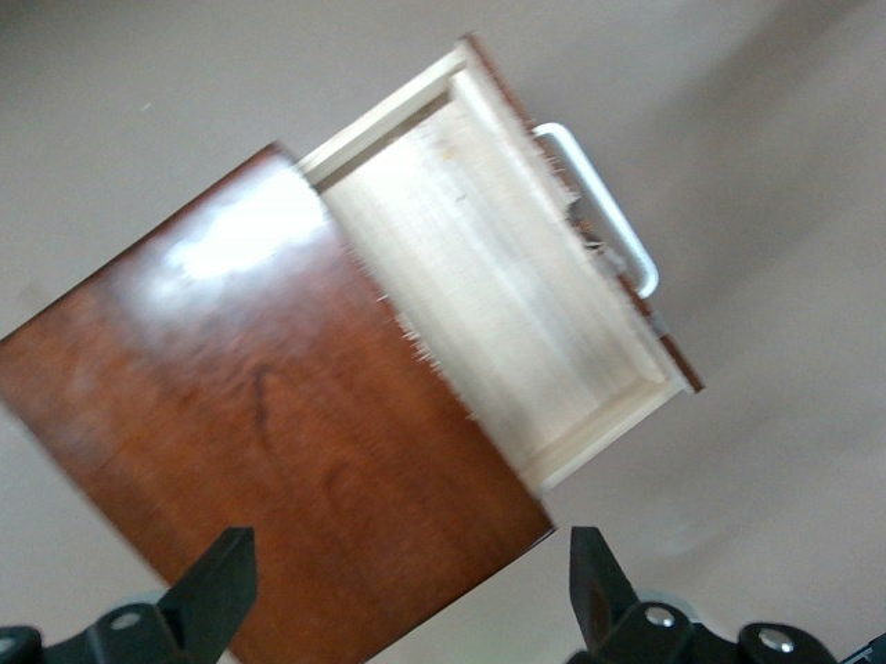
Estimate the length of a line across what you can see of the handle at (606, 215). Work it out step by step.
Actual size ~ 15.7 cm
Edge pixels: (546, 123), (654, 289)
Size in the image = sqrt((654 - 546)**2 + (289 - 123)**2) = 198 px
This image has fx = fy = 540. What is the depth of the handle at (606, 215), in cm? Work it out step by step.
Depth = focal length * actual size / size in the image = 540 * 15.7 / 198 = 42.8 cm
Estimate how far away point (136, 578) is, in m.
0.602
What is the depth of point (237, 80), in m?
0.532
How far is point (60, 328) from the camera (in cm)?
35.5
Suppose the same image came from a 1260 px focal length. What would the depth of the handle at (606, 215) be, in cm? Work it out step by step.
Depth = focal length * actual size / size in the image = 1260 * 15.7 / 198 = 99.9 cm
